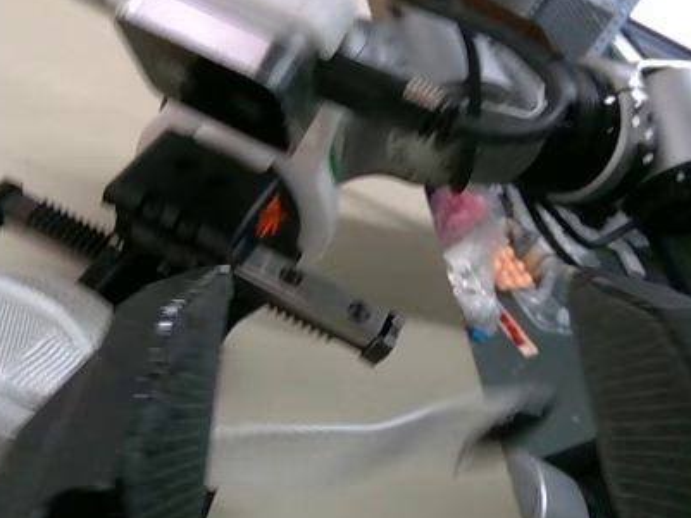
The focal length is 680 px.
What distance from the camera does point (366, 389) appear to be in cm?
25.1

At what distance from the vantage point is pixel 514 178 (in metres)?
0.305

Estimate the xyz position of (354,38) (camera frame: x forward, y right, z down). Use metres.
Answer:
(0.156, 0.002, -0.051)

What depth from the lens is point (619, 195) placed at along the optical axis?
1.074 feet

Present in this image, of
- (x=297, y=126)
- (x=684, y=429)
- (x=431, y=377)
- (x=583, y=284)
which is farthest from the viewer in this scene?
(x=431, y=377)

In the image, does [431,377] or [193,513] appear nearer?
[193,513]

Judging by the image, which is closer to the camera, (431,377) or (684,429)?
(684,429)

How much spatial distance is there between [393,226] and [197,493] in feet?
0.887

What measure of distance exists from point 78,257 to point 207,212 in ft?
0.202

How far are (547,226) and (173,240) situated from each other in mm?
248

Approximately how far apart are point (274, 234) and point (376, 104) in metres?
0.053

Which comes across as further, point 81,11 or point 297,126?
point 81,11

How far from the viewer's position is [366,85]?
0.520ft

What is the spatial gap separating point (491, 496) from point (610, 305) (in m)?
0.173

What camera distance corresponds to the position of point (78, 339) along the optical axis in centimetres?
15.3

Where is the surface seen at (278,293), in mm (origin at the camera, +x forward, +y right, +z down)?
(176, -17, 9)

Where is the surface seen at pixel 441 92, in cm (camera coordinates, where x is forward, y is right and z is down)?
(16.2, 2.3, -4.0)

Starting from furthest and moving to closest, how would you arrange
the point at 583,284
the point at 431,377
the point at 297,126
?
the point at 431,377, the point at 297,126, the point at 583,284

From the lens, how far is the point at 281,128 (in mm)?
157

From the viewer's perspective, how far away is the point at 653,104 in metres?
0.317

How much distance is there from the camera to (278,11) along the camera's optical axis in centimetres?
13.6

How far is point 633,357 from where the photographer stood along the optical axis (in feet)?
0.272

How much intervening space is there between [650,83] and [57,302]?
28.6 centimetres
